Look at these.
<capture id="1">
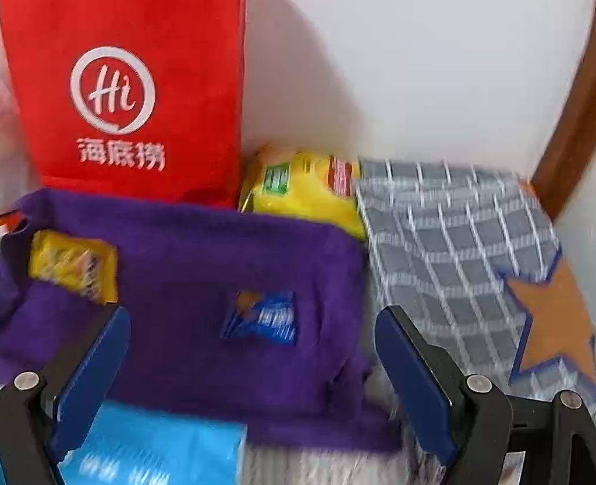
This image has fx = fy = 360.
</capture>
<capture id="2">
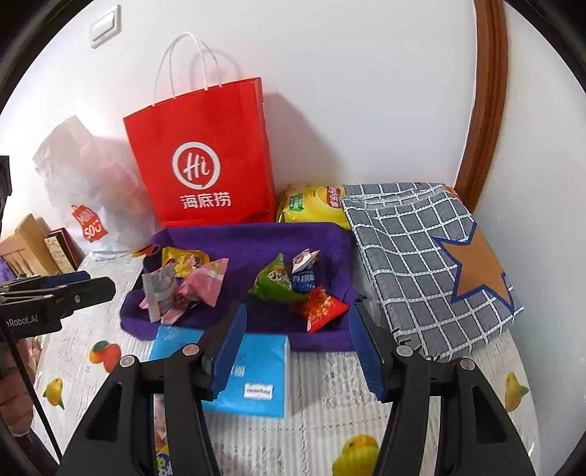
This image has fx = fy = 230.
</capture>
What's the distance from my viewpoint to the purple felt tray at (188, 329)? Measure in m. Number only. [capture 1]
0.282
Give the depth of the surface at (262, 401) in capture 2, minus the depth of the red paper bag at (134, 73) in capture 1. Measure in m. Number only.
-0.080
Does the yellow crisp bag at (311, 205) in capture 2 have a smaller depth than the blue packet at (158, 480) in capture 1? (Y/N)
N
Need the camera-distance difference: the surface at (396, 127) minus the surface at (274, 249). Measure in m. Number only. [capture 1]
0.071
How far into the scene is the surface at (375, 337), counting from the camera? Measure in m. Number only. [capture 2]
0.083
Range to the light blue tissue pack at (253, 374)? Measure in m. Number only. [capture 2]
0.182
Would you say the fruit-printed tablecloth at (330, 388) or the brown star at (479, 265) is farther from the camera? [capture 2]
brown star
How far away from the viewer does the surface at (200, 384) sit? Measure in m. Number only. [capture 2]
0.061
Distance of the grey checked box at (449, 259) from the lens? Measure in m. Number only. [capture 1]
0.352
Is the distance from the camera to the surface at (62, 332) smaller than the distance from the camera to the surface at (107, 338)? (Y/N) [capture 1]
N
